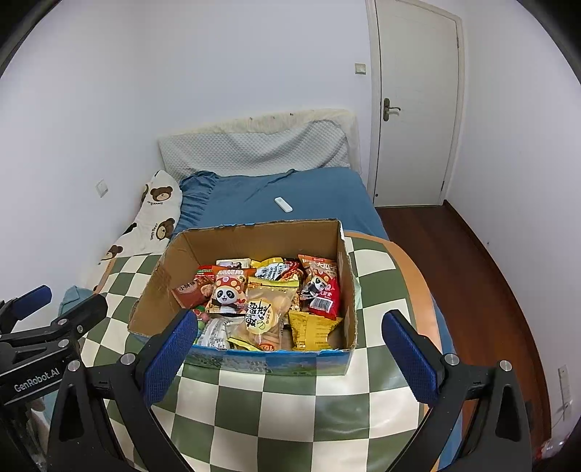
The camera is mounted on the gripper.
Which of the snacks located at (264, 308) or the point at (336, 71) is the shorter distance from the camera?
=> The snacks located at (264, 308)
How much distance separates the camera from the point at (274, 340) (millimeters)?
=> 294 millimeters
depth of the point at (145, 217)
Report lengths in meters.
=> 1.150 meters
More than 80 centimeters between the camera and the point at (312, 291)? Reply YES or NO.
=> NO
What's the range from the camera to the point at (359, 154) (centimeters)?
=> 151.8 centimeters
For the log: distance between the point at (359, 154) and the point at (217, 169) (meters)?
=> 1.060 meters
